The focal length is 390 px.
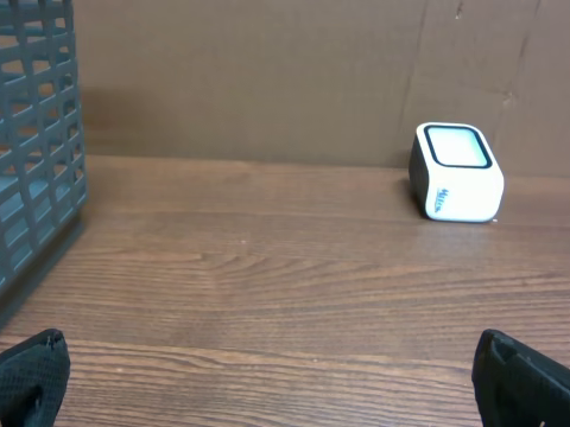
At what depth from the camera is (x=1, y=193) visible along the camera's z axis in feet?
0.869

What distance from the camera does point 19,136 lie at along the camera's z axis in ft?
0.919

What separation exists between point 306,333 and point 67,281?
0.229 m

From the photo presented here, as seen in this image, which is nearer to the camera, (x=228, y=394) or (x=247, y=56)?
(x=228, y=394)

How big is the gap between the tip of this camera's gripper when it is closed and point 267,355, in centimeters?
21.5

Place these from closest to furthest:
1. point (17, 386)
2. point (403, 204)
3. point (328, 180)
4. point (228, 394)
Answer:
1. point (17, 386)
2. point (228, 394)
3. point (403, 204)
4. point (328, 180)

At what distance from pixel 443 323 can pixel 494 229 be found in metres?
0.197

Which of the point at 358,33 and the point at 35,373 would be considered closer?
the point at 35,373

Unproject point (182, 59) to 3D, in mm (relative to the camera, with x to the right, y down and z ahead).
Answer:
(-150, -223, 553)

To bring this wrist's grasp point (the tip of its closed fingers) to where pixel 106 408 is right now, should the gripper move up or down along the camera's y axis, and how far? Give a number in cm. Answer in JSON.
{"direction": "down", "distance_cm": 9.6}

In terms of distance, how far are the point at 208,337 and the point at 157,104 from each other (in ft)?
1.345

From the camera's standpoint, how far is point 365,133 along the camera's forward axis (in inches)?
23.71

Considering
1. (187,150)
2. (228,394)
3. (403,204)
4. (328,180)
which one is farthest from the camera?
(187,150)

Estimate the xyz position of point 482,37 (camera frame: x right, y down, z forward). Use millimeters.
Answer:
(267, -239, 532)

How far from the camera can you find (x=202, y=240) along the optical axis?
16.65 inches

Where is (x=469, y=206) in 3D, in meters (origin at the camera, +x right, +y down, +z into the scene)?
(0.221, -0.008, 0.474)

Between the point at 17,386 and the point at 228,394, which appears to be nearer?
the point at 17,386

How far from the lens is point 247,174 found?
1.884 ft

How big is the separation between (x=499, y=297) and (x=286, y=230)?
0.222 m

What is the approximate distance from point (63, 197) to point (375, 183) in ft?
1.330

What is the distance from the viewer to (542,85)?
56.3cm

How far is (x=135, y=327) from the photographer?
310 millimetres

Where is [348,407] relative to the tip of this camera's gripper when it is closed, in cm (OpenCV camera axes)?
(4.9, 9.8, 16.9)

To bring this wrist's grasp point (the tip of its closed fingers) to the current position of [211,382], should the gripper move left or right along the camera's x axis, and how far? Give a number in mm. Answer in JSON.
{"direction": "left", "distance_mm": 47}

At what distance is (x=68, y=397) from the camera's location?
85 mm

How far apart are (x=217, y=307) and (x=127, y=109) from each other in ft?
1.314

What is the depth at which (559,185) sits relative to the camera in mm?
596
